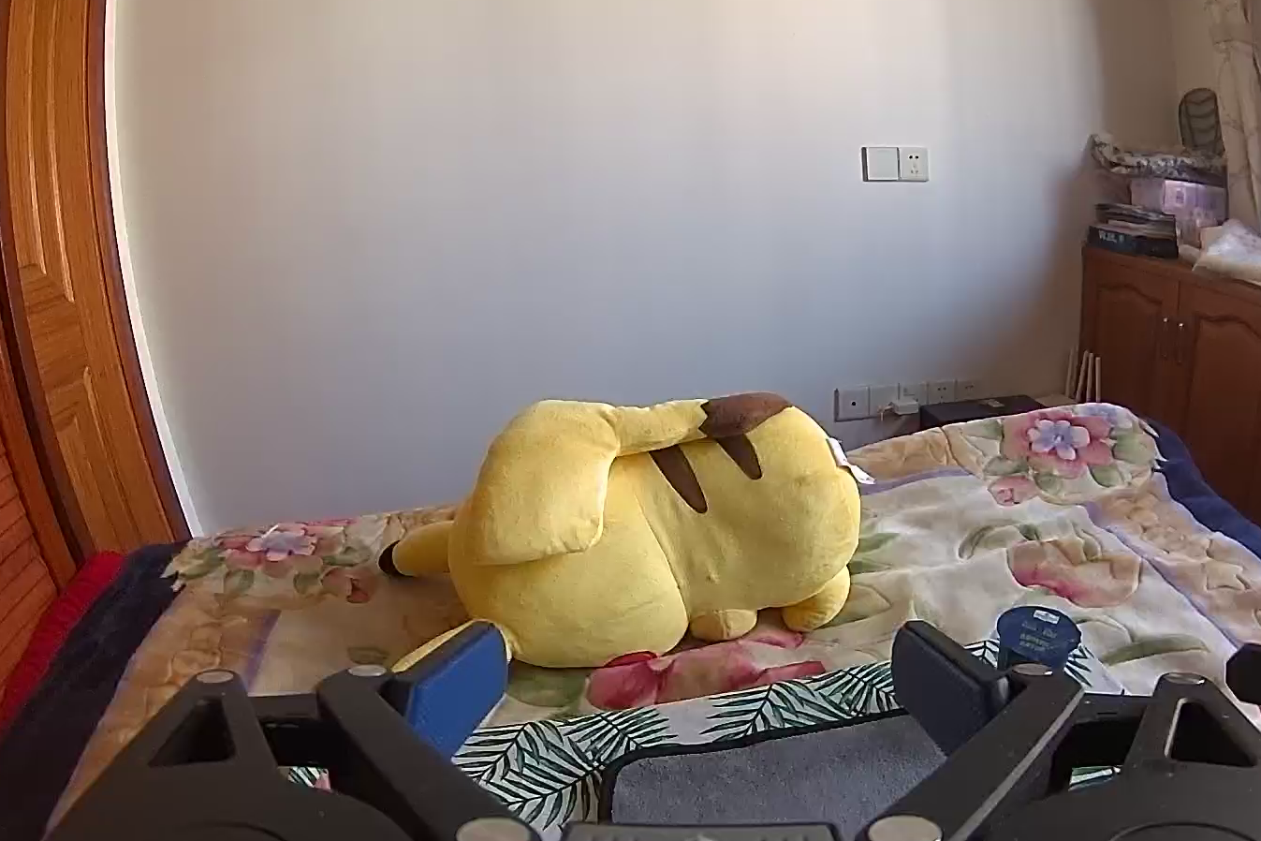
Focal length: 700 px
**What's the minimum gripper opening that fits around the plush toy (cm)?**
21.1 centimetres.

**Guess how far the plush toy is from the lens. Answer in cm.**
56.8 centimetres.

